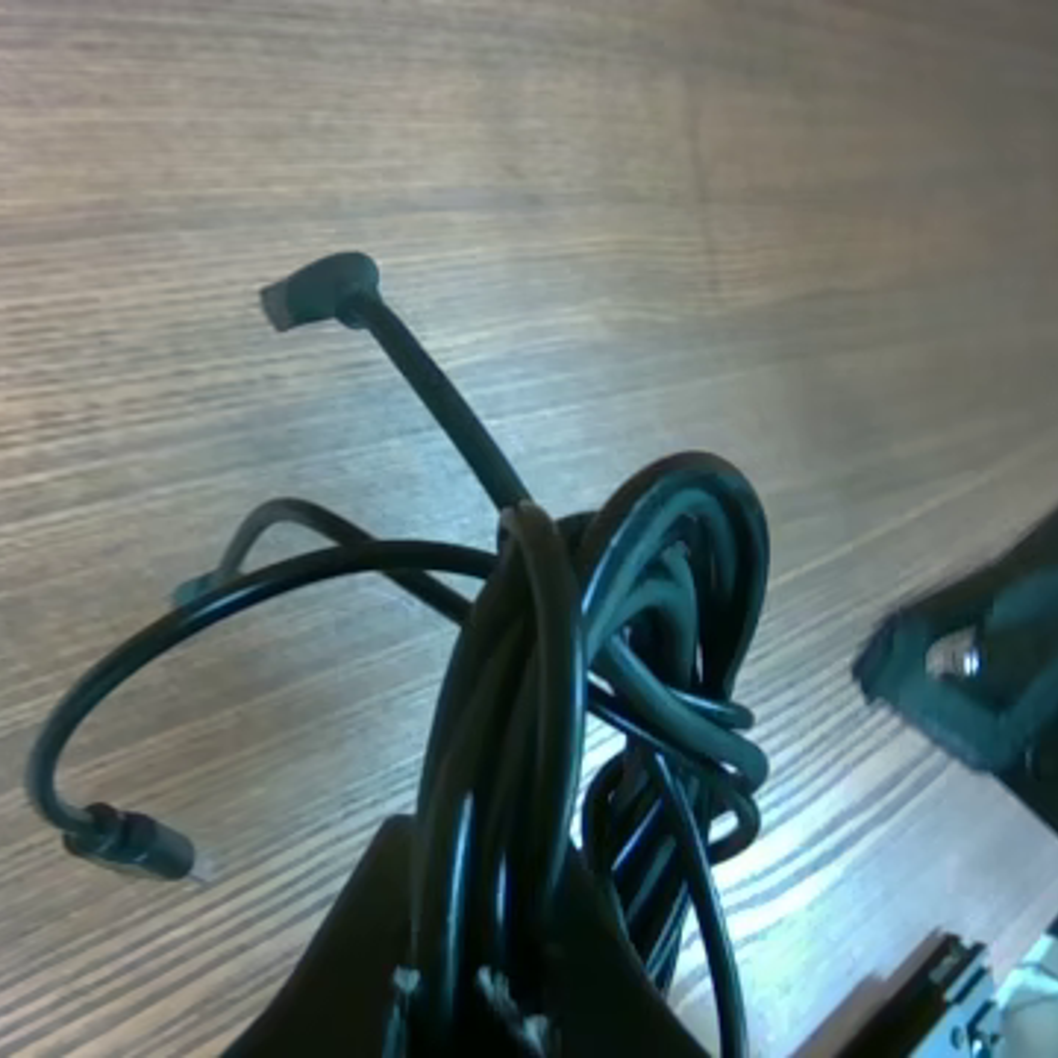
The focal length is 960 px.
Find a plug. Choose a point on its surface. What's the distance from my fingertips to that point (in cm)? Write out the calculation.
Where the fingertips would meet: at (468, 869), depth ≈ 9.5 cm
Plug: at (127, 841), depth ≈ 25.1 cm
Ahead = object depth - fingertip depth = 25.1 - 9.5 = 15.6 cm
Right of the fingertips ≈ -9.2 cm
Down from the fingertips ≈ 4.8 cm
Total distance = √(ahead² + right² + down²) = √(15.6² + (-9.2)² + 4.8²) = 18.7 cm
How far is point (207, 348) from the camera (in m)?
0.269
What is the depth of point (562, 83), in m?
0.353
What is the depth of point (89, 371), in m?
0.249
